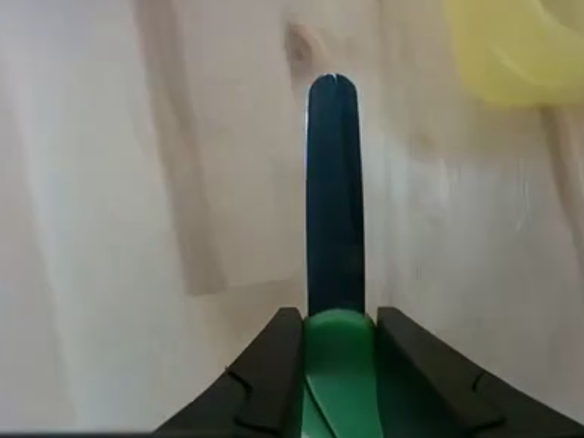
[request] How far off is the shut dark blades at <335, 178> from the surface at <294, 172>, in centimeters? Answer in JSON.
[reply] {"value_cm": 5.7}
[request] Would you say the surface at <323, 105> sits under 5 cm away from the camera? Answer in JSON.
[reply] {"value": false}
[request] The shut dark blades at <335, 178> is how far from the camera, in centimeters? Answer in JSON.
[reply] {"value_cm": 9.6}
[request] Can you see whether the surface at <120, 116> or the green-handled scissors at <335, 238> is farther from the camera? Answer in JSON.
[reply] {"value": "surface at <120, 116>"}
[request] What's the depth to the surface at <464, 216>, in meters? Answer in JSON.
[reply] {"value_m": 0.149}
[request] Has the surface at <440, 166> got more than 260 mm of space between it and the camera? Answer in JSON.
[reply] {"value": false}
